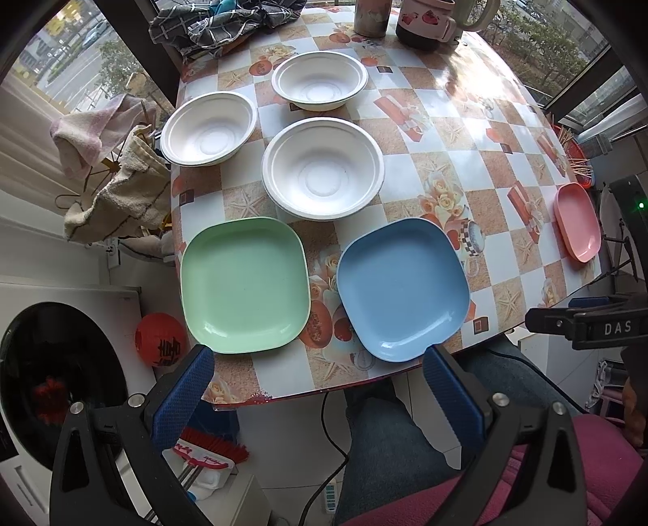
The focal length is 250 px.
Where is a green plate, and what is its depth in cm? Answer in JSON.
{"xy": [244, 283], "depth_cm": 23.0}
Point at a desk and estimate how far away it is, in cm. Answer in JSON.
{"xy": [465, 133], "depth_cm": 24.0}
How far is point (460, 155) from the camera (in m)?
0.237
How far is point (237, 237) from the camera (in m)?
0.234
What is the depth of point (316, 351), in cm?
22.3
